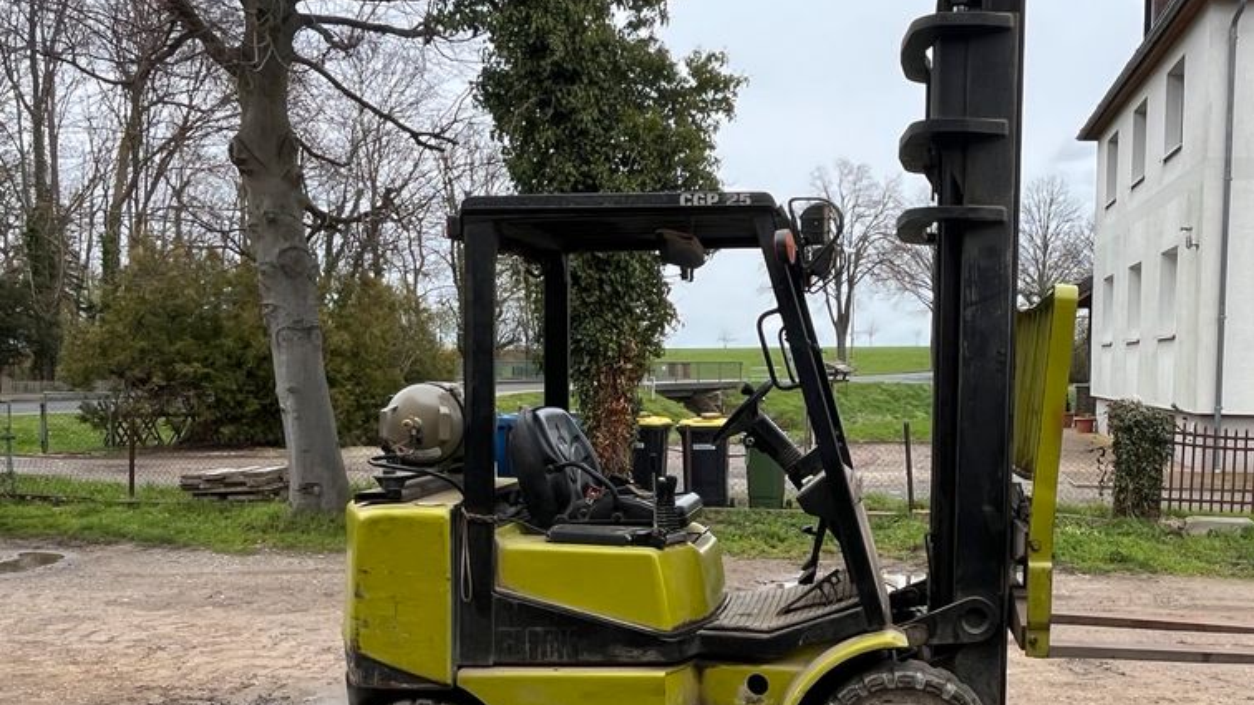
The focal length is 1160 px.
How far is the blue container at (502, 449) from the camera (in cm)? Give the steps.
Edges: (506, 413), (502, 477)
True span: about 31.1 cm
Apparent span = sqrt((506 - 502)^2 + (477 - 413)^2) = 64 px
Distance = focal length * true span / apparent span = 1160 * 31.1 / 64 = 563.7 cm
